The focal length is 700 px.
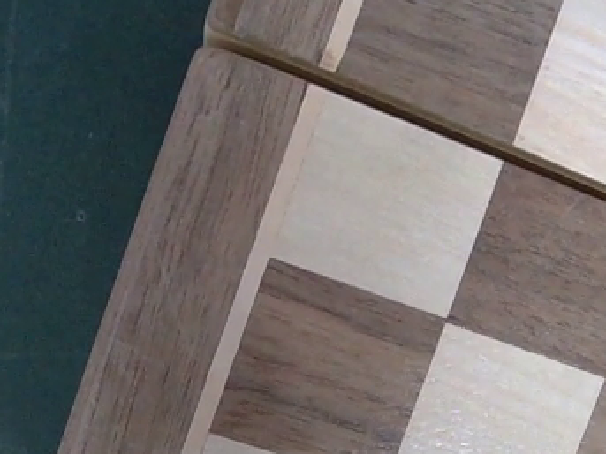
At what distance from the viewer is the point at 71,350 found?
129 millimetres

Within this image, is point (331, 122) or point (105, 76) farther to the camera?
point (105, 76)

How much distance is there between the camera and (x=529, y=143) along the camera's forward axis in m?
0.115

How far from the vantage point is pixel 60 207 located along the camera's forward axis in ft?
0.424

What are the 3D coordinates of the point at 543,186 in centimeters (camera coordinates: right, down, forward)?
(3.9, -0.6, 11.6)

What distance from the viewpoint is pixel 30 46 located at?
5.08 inches

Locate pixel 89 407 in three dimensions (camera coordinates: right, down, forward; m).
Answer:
(-0.033, 0.028, 0.105)

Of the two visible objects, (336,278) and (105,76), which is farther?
(105,76)

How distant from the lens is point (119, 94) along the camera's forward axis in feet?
0.430

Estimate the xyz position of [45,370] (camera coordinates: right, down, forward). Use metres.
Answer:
(-0.049, 0.027, 0.128)

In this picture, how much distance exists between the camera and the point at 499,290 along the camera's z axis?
0.114 m

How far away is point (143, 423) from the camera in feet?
0.347

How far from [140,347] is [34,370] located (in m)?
0.035

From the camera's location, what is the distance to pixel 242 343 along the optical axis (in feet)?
0.354

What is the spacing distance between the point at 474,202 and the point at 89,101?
7.2 cm

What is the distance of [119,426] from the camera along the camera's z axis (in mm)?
105

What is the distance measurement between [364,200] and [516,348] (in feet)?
0.117

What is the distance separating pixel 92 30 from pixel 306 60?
4.5 cm

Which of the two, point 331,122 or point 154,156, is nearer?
point 331,122

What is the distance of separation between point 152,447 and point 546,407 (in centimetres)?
6.6
